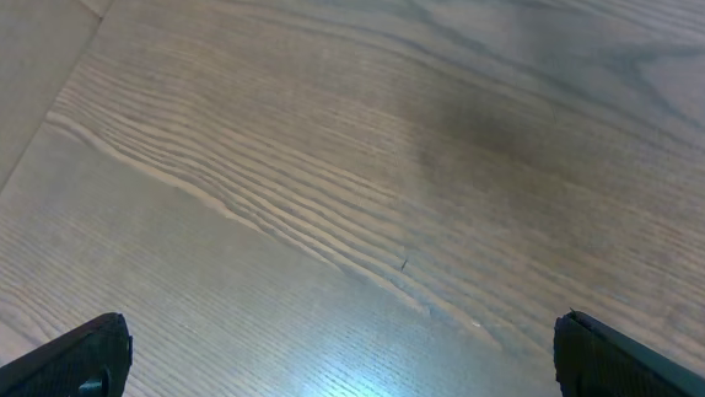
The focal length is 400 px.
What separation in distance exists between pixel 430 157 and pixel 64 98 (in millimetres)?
409

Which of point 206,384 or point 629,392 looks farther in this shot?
point 206,384

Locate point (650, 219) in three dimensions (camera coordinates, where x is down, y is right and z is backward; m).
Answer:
(0.016, 0.227, -0.299)

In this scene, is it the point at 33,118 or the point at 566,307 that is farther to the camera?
the point at 33,118

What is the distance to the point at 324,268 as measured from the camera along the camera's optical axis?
34.3cm

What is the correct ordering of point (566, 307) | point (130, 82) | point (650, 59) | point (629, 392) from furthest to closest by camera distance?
point (130, 82), point (650, 59), point (566, 307), point (629, 392)

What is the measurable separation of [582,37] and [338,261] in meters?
0.286

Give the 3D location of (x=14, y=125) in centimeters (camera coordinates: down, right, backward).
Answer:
(-7.7, -36.1, -42.4)

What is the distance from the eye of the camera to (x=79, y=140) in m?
0.427

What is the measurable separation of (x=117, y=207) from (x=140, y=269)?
0.233 ft

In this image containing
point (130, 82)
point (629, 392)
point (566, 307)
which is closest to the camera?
point (629, 392)

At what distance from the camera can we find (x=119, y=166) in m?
0.409

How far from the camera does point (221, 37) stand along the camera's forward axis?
41.7cm

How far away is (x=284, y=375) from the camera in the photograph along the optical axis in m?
0.331

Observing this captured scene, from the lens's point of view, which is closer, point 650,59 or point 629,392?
point 629,392

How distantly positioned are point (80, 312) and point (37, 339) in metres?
0.051

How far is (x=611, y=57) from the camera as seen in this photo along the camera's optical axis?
1.080ft

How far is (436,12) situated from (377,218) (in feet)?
0.663

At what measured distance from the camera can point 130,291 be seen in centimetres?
37.6

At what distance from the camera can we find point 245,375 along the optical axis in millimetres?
338

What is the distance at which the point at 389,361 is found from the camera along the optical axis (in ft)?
1.036

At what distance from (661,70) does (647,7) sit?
0.194 ft

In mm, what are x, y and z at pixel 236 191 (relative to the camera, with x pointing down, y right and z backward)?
(-7, -109, -376)
